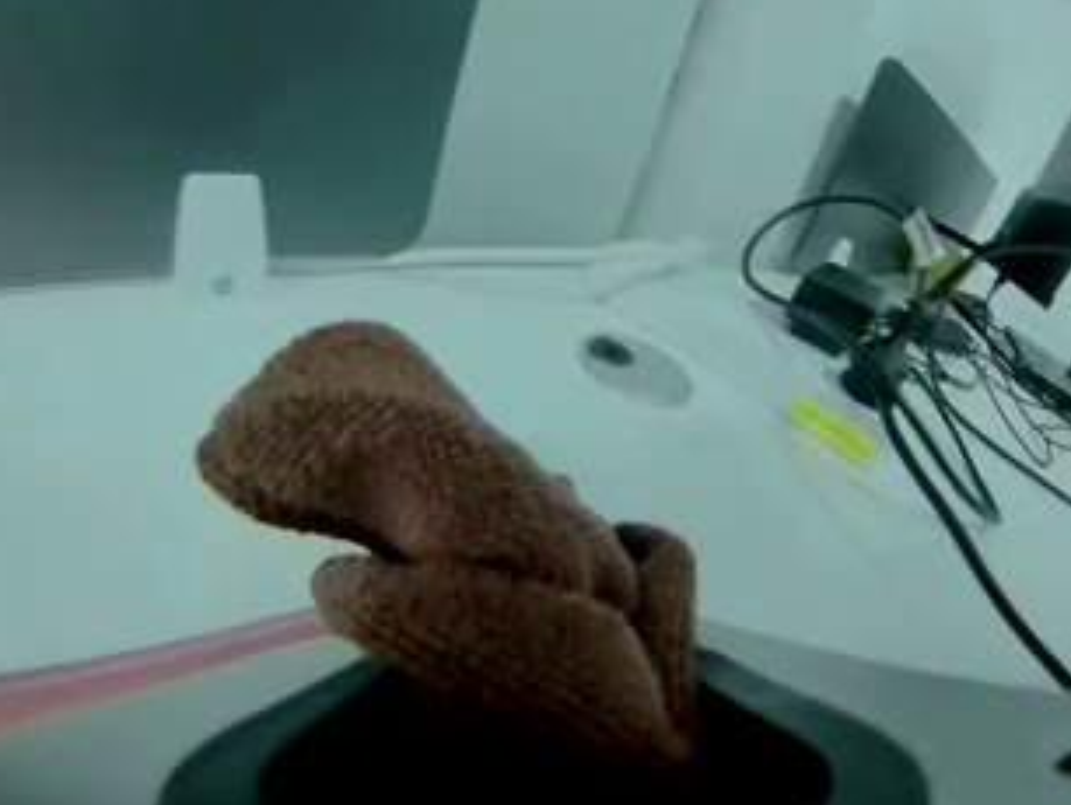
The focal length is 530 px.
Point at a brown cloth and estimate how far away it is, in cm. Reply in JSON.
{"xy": [488, 589], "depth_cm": 6.6}
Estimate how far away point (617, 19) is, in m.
0.53
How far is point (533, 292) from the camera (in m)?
0.32
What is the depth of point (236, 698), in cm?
9.8
